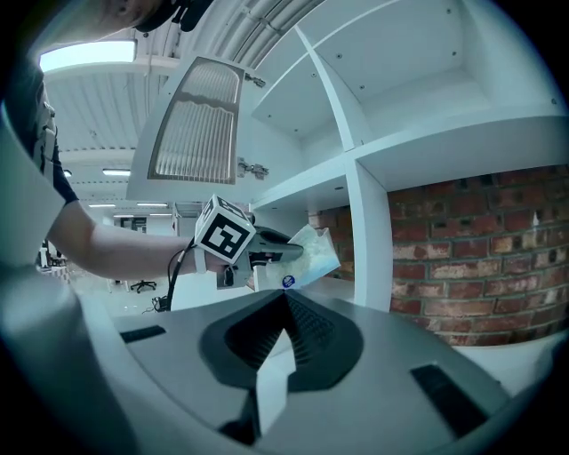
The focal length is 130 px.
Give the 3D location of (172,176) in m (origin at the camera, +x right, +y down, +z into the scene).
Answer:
(-0.255, -0.113, 0.245)

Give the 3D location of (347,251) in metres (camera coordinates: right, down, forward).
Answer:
(0.234, 0.099, 0.471)

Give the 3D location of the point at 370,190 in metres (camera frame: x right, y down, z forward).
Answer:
(0.125, -0.051, 0.174)

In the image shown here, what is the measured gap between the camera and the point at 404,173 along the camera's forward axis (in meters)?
0.182

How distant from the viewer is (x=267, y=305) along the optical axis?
83 mm

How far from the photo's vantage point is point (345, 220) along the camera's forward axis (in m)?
0.475

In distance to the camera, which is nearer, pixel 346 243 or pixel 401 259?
pixel 401 259

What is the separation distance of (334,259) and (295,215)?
9.41 inches

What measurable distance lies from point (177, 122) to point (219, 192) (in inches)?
9.25

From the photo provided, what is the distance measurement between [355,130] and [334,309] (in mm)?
236

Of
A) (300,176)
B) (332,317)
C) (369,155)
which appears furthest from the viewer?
(300,176)

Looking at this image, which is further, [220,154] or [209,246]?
[220,154]

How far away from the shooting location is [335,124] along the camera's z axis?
403 millimetres

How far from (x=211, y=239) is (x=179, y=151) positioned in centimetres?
26.9

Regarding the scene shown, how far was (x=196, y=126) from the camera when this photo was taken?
27.7cm

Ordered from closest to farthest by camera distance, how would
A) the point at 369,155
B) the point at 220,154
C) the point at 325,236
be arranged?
the point at 369,155 < the point at 325,236 < the point at 220,154

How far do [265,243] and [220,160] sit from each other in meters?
0.262

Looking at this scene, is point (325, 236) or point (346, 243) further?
point (346, 243)

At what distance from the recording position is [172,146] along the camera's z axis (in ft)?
0.793

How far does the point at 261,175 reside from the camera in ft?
1.277

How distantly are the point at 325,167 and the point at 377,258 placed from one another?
153mm

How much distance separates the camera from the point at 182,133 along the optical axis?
0.256 metres

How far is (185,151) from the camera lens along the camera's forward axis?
26.3cm
